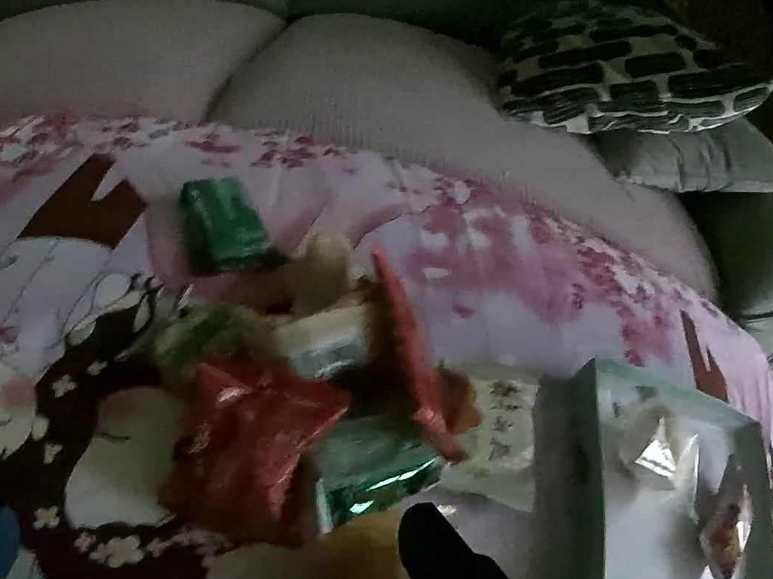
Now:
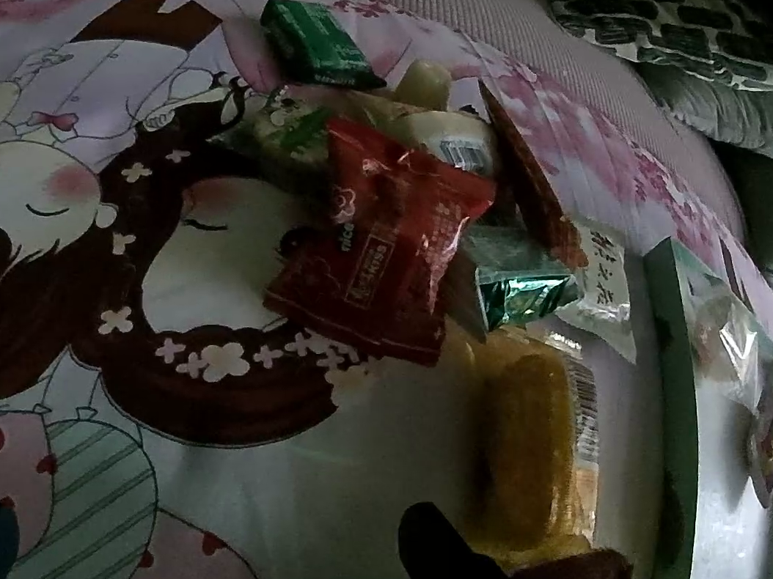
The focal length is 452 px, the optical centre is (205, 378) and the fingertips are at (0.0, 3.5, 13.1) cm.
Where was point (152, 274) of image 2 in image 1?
[73, 479]
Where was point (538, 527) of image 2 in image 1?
out of view
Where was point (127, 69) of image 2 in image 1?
[60, 275]
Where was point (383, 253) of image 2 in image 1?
[229, 478]
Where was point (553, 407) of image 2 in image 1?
out of view
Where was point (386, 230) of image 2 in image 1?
[229, 462]
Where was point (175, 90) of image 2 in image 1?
[97, 297]
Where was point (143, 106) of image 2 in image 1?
[70, 317]
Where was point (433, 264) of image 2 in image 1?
[273, 485]
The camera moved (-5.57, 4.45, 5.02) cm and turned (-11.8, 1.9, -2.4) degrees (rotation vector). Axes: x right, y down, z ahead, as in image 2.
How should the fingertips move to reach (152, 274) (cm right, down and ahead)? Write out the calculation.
Same point in image 1: (73, 479)
Lens distortion: too large to triangulate
Depth by eye: about 17.4 cm
Right of the camera = (x - centre x) * depth / focal length = (152 - 205) * 17.4 / 452 = -2.0 cm
Down from the camera = (y - centre y) * depth / focal length = (274 - 378) * 17.4 / 452 = -4.0 cm
From the fingertips = (right, down, depth) - fingertips = (-2.0, -4.0, 17.4) - (0.0, 3.5, 13.1) = (-2.0, -7.5, 4.3) cm
Between the fingers? no
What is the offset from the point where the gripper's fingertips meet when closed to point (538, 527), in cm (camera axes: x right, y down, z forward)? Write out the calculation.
Same point in image 1: out of view, so can't triangulate
Depth by eye: about 11.2 cm
Right of the camera: about 10.9 cm
Down from the camera: about 4.9 cm
From the fingertips = (right, down, depth) - fingertips = (10.9, 4.9, 11.2) - (0.0, 3.5, 13.1) = (10.9, 1.4, -1.9) cm
Between the fingers? no
